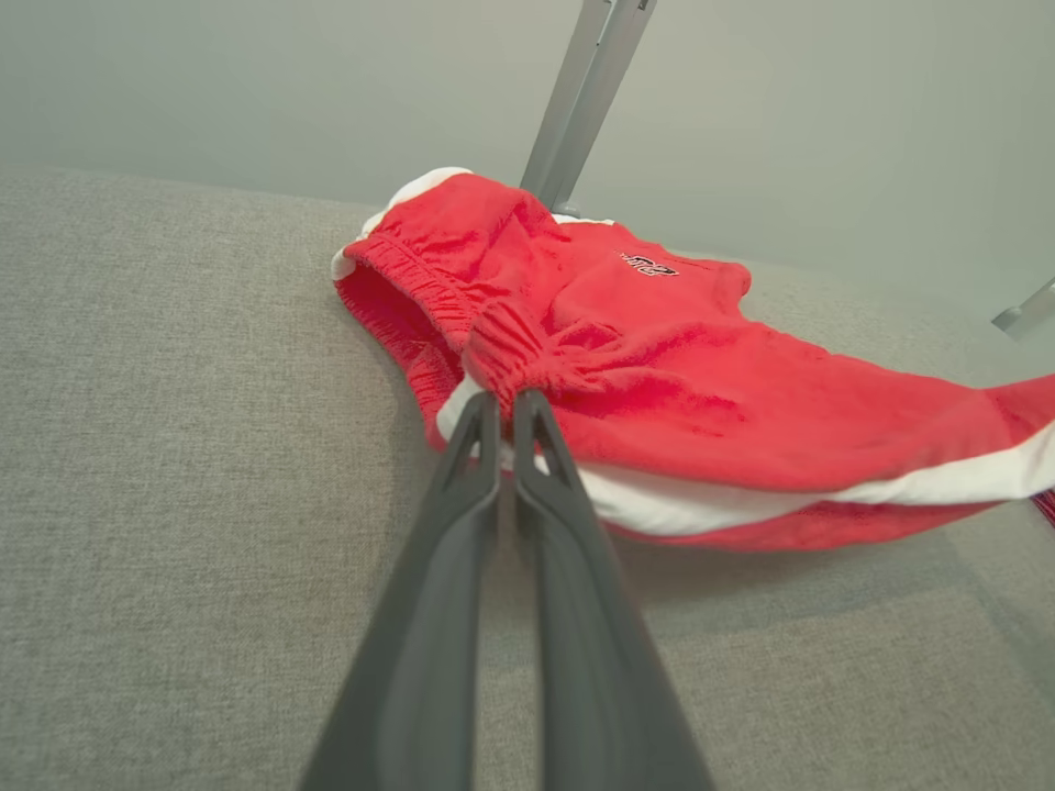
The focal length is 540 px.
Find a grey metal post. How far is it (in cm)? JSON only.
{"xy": [586, 88], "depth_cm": 59.2}
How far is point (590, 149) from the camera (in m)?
0.650
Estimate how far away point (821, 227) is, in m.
0.807
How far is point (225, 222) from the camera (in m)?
0.296
